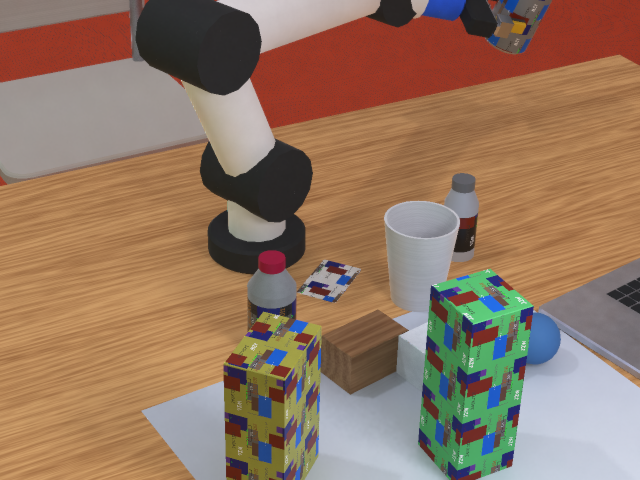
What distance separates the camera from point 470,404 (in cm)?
117.9

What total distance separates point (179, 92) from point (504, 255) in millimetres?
1076

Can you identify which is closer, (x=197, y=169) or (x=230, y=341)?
(x=230, y=341)

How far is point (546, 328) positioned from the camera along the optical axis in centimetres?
137.6

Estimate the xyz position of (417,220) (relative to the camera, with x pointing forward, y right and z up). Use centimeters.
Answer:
(150.9, 12.1, 2.4)

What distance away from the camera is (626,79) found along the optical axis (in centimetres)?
211.3

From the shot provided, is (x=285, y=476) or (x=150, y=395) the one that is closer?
(x=285, y=476)

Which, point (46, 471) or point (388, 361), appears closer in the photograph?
point (46, 471)

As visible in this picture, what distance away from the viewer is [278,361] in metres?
1.127

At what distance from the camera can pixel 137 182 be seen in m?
1.761

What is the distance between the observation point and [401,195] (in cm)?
174.5

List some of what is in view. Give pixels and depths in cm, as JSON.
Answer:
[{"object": "cup", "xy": [418, 254], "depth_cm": 143.9}]

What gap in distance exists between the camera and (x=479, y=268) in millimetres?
1583

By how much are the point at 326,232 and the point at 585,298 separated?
14.24 inches

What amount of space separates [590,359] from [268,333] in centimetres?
44.8

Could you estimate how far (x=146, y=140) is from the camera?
7.548 feet

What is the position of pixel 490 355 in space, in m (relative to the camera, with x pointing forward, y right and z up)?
(1.158, 0.163, -0.110)

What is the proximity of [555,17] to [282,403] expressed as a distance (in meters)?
3.292
